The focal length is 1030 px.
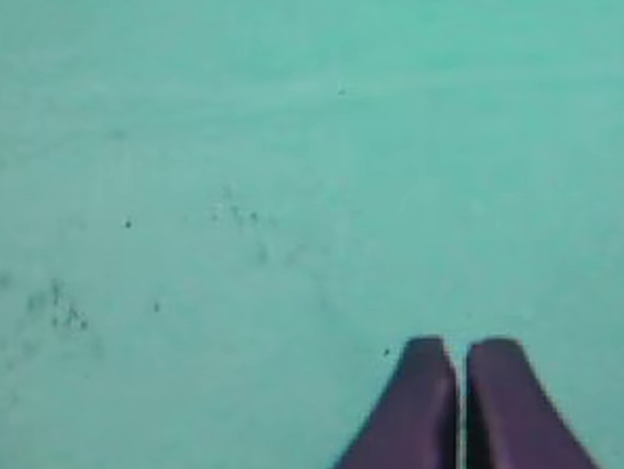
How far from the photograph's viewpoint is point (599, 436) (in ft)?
0.841

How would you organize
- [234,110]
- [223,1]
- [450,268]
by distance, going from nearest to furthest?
1. [450,268]
2. [234,110]
3. [223,1]

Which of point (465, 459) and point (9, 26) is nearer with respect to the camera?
point (465, 459)

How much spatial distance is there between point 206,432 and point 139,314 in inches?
2.04

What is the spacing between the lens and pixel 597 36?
0.368 m

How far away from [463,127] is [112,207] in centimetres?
12.2

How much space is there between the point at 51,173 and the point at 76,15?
109 mm

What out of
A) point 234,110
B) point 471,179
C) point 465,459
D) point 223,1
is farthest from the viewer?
point 223,1

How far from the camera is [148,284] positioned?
333mm

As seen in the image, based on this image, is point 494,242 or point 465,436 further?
point 494,242

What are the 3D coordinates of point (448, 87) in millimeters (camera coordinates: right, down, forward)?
(49, -53, 368)

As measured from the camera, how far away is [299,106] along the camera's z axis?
38.0 cm

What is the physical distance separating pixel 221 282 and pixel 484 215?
0.271 ft

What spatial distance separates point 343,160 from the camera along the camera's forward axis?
1.156 ft

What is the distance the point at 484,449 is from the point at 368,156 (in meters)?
0.263

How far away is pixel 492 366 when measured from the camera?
107 mm

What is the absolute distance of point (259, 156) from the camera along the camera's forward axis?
1.197ft

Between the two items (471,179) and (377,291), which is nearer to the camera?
(377,291)

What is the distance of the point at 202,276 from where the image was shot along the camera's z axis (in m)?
0.330

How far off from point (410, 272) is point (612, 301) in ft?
0.199

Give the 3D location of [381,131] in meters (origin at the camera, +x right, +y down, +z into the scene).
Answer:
(0.024, -0.036, 0.359)

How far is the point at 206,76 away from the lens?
0.407 m

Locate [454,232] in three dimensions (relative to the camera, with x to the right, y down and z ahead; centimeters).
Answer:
(4.4, 0.0, 31.6)
